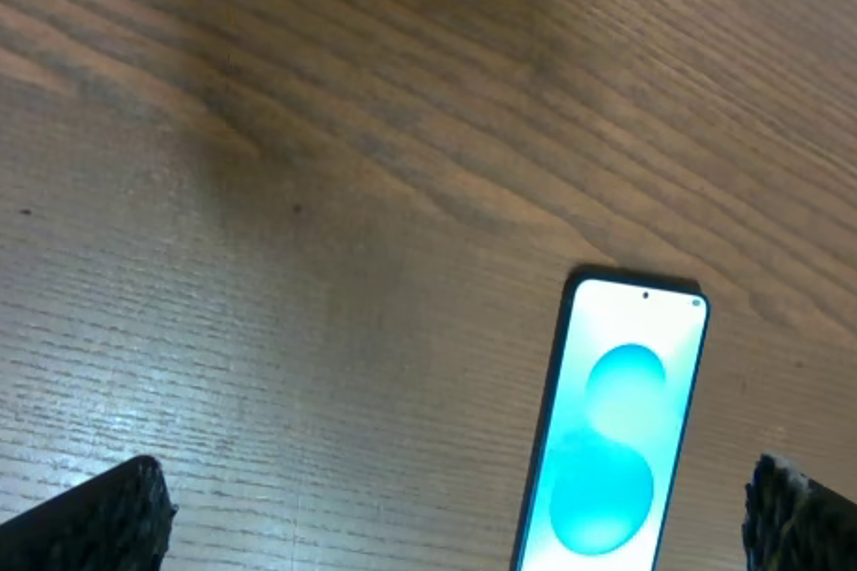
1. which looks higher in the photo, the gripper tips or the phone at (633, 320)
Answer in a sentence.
In the photo, the phone at (633, 320) appears higher than the gripper tips.
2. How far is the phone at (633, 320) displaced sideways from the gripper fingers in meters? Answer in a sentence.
The lateral move that lines the hand up with the phone is 0.07 m right.
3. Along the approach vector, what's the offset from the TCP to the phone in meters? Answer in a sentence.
In the pointing direction, the distance still to close between the jaws and the phone is 0.17 m.
